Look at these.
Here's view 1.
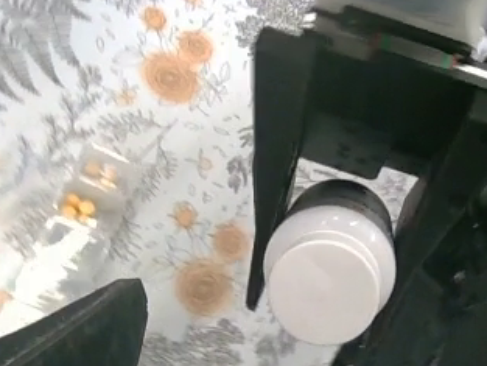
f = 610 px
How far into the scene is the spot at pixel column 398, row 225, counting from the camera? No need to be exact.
Roughly 27 cm from the viewpoint.

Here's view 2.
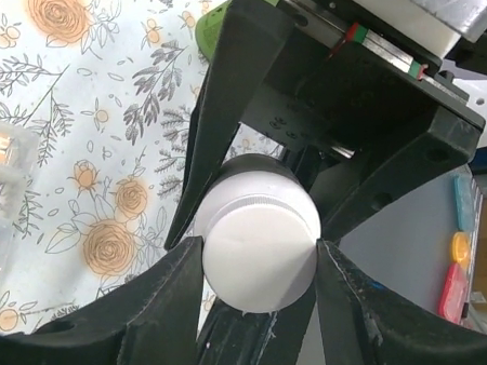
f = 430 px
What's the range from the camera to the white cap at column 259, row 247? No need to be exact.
Close to 15 cm.

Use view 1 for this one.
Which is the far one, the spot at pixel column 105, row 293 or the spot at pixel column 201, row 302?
The spot at pixel column 201, row 302, I'd say.

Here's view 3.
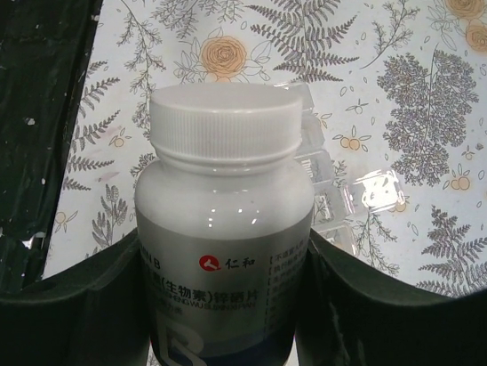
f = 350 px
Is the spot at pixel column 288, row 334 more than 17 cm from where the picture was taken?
no

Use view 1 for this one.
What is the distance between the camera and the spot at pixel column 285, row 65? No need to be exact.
About 21 cm from the camera.

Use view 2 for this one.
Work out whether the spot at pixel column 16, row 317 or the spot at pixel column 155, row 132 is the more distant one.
That would be the spot at pixel column 155, row 132.

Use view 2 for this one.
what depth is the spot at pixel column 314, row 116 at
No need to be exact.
Roughly 19 cm.

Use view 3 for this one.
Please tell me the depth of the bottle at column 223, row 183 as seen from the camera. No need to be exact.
Depth: 8 cm.

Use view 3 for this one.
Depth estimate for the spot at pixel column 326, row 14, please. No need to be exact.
Roughly 32 cm from the viewpoint.

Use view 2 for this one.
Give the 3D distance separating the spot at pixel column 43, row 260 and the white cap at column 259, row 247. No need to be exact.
approx 19 cm

